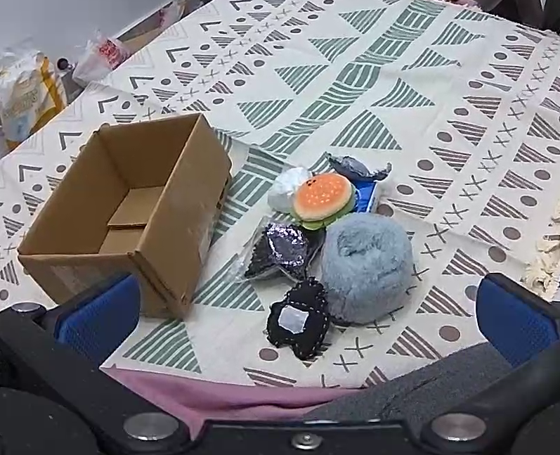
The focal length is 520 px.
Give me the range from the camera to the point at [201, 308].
49.3cm.
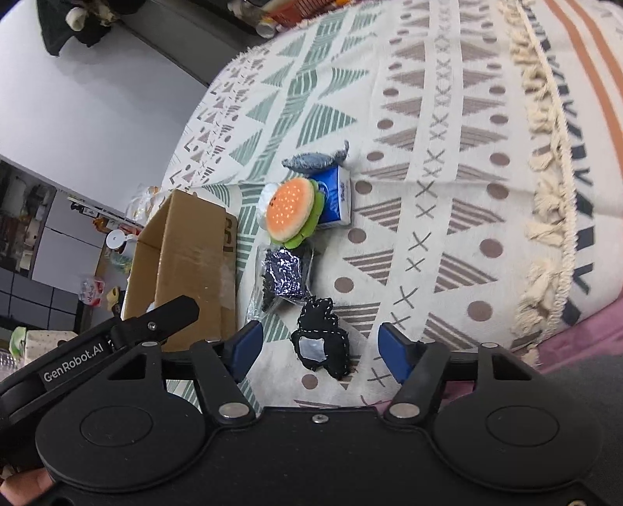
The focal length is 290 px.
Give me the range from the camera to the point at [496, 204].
18.8cm.
